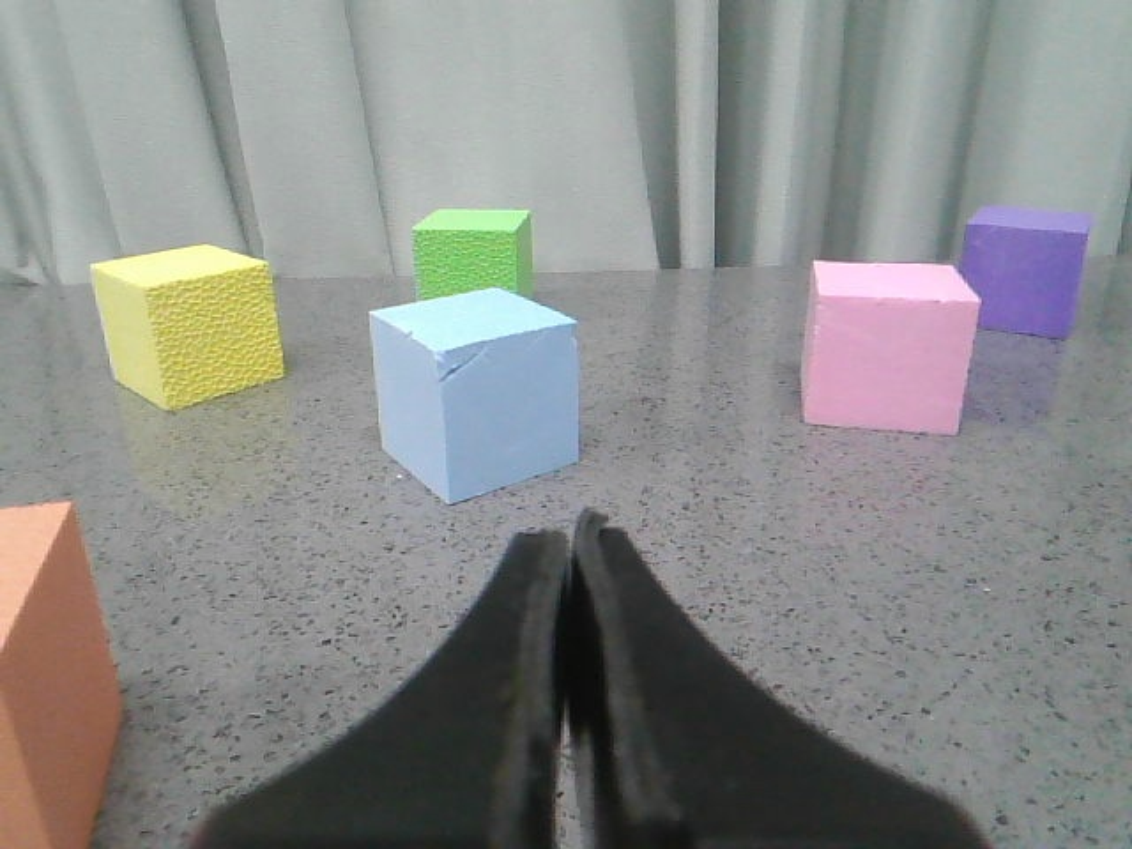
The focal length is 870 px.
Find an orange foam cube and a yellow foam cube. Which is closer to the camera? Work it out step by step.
Orange foam cube: at (52, 664), depth ≈ 17.7 cm
Yellow foam cube: at (188, 322), depth ≈ 40.0 cm
Compare the depths: 17.7 < 40.0
Closer: orange foam cube
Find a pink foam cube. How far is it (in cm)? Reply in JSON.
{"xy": [888, 345], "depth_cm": 36.1}
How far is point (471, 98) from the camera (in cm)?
59.9
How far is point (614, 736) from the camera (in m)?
0.073
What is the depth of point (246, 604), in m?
0.265
